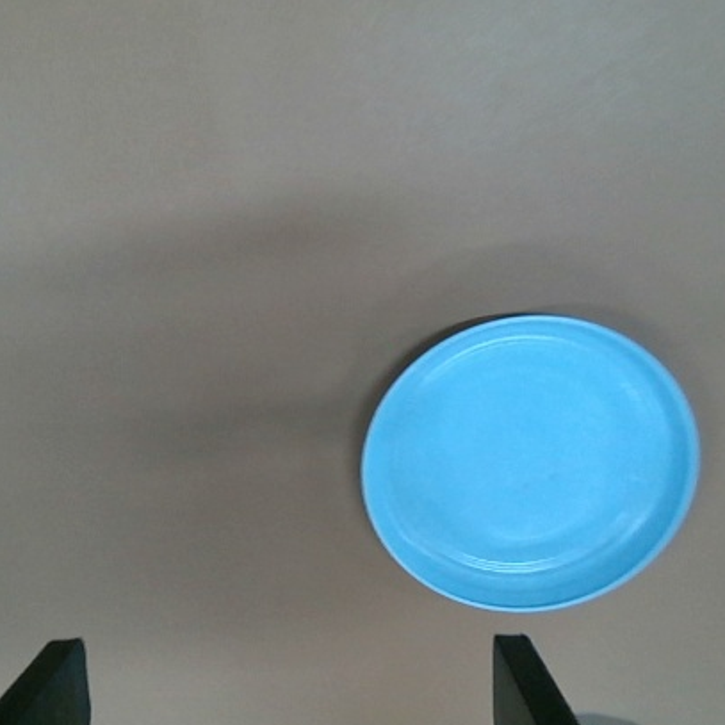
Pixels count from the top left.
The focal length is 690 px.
(1) How far do the arm's fingertips sit from the blue plate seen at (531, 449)?
Solution: 29.7 cm
